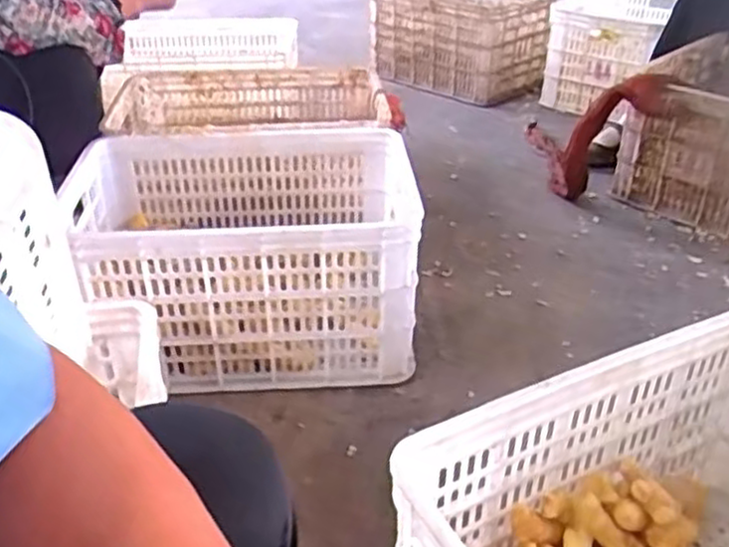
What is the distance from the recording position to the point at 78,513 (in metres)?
0.282

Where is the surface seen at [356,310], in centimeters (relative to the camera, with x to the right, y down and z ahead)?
(-1.2, 5.5, 109.2)

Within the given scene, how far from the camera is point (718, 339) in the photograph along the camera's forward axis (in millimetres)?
813

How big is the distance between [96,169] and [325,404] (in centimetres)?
56.0

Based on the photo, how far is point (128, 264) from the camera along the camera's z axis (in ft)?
3.309

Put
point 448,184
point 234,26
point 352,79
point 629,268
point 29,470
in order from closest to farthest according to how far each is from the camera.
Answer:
point 29,470 < point 629,268 < point 352,79 < point 448,184 < point 234,26

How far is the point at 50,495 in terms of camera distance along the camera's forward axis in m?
0.287

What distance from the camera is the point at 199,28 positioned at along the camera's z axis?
200.2 centimetres

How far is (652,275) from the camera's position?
1.432 m

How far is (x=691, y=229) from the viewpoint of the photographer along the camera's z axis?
1602 mm

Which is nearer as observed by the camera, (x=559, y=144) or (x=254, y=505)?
(x=254, y=505)

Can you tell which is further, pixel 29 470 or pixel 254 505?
pixel 254 505

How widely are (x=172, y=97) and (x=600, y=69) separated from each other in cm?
114.8

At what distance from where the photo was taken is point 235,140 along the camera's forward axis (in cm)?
129.2

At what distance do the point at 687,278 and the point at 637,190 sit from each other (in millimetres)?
326

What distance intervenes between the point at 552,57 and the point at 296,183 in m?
1.130

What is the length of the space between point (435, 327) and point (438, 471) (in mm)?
610

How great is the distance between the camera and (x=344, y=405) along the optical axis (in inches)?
43.96

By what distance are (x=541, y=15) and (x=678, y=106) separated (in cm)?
69.9

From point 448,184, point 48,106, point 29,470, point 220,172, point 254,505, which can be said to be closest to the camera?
point 29,470

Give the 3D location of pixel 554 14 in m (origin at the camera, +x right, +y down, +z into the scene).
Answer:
(0.538, -0.734, 2.091)

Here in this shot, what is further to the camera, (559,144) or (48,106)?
(559,144)

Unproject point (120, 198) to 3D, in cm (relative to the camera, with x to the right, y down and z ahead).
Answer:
(-44.1, -13.6, 132.0)
